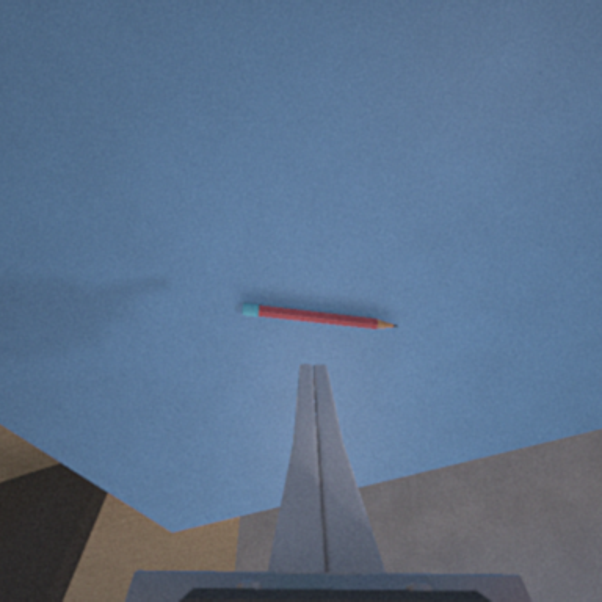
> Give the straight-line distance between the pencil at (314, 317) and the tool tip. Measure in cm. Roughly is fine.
13 centimetres
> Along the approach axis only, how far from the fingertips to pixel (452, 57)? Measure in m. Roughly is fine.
0.12 metres
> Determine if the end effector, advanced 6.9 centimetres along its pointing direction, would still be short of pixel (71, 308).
yes
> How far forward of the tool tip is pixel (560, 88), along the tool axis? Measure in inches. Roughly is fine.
5 inches
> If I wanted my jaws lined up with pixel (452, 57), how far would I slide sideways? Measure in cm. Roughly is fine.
right: 8 centimetres
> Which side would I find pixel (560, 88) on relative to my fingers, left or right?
right
